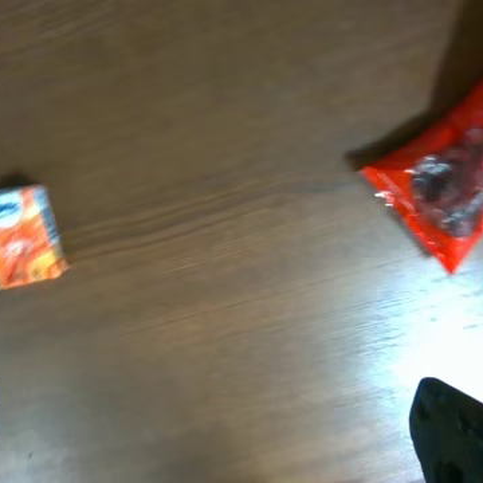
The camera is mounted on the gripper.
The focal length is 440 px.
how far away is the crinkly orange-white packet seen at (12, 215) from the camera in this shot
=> About 13.4 in from the camera.
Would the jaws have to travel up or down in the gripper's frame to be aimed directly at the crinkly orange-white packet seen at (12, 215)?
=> You'd move down.
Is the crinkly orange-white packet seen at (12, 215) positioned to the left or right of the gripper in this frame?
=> left
